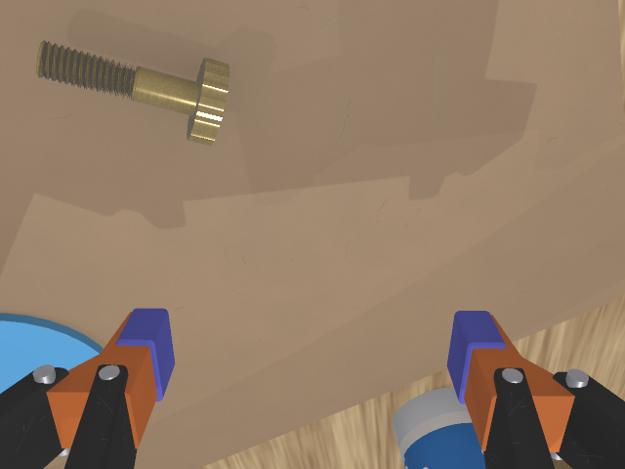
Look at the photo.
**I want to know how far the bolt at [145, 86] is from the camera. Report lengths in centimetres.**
The distance between the lens and the bolt at [145, 86] is 14.5 centimeters.

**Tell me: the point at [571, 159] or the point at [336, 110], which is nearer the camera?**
Of the point at [336, 110] and the point at [571, 159], the one nearer the lens is the point at [336, 110].

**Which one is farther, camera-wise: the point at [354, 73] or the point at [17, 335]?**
For the point at [354, 73] versus the point at [17, 335], the deeper object is the point at [17, 335].

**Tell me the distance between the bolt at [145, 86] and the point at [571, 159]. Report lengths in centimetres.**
From the bolt at [145, 86] to the point at [571, 159] it is 15.8 centimeters.

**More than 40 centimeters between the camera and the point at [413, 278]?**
no

